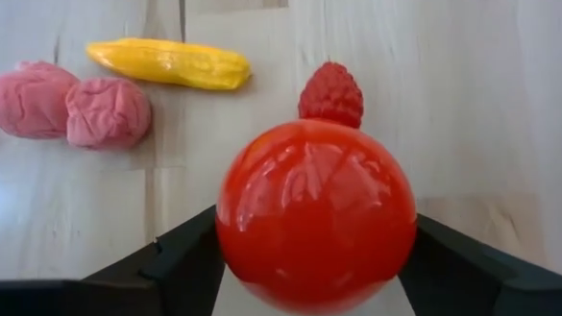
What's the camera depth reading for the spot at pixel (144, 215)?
I'd estimate 11.9 cm.
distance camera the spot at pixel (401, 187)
Depth: 7.4 cm.
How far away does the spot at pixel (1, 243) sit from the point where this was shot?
12.0 cm or so.
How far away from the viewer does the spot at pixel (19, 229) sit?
Close to 12.0 cm.
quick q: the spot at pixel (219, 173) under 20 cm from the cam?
yes
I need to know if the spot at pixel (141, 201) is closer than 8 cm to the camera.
no
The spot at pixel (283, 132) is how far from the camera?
I'd estimate 7.6 cm.
